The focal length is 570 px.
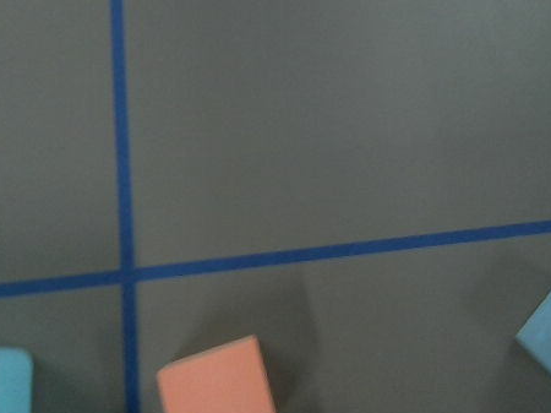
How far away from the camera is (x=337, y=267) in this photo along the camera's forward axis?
0.433 m

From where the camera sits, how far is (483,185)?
454 millimetres

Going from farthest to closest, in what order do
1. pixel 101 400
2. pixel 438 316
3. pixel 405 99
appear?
pixel 405 99, pixel 438 316, pixel 101 400

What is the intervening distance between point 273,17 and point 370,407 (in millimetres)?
314

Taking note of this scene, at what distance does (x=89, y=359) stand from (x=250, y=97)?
0.745ft

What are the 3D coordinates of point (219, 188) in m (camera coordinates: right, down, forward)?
(-0.042, -0.014, 0.438)

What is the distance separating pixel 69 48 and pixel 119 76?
45 millimetres

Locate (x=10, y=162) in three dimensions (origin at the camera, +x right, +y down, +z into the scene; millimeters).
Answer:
(-195, -33, 429)

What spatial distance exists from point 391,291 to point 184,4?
0.282m

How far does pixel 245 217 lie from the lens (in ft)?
1.427

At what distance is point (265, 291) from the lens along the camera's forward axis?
16.77 inches

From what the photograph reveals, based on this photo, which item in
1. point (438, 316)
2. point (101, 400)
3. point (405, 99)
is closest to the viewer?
point (101, 400)

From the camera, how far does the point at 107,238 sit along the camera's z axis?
0.424 metres

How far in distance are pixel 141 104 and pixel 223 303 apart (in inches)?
6.50

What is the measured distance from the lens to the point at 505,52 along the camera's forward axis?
0.476 metres

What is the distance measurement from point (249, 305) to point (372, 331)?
9.5cm

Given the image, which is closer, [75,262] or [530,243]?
[75,262]

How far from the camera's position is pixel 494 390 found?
426 millimetres

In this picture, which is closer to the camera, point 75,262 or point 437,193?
point 75,262

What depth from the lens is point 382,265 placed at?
17.19 inches

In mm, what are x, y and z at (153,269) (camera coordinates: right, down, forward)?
(-89, 46, 423)

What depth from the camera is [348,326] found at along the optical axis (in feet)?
1.398
